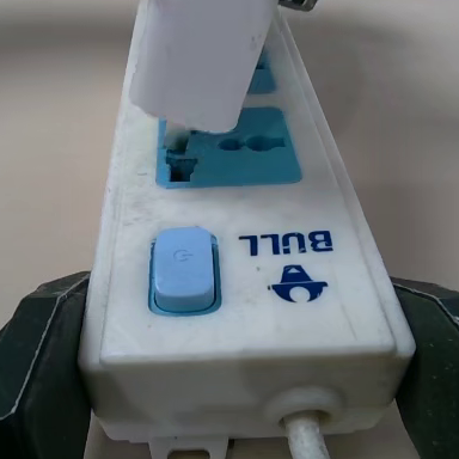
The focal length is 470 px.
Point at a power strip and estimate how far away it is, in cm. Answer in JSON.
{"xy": [256, 317], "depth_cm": 7.8}
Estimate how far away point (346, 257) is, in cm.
8.5
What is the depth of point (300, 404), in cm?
7.8
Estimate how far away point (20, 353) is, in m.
0.07
